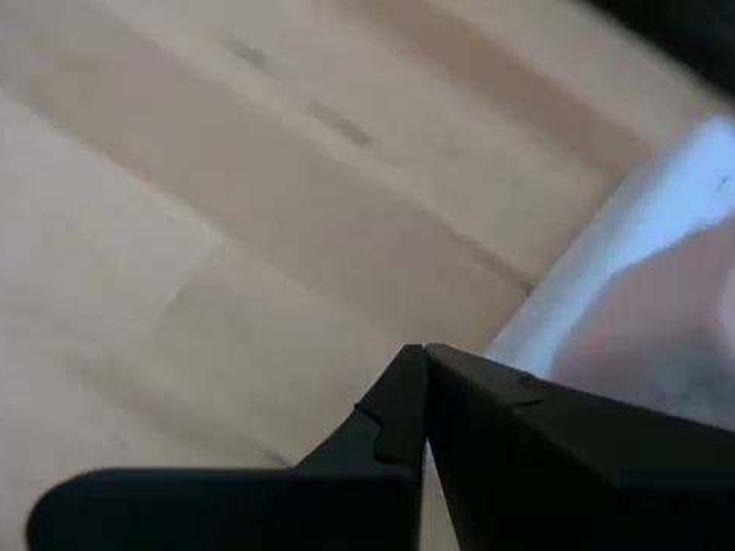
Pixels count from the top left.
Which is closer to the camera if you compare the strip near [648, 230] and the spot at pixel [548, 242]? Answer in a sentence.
That's the strip near [648, 230].

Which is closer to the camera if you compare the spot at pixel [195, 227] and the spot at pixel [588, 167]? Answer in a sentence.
That's the spot at pixel [195, 227].

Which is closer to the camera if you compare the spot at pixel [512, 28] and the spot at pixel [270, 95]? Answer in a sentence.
That's the spot at pixel [270, 95].

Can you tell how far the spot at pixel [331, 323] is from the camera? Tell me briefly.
14.6 centimetres or so.

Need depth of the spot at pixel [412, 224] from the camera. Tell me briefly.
Estimated at 16.5 centimetres.

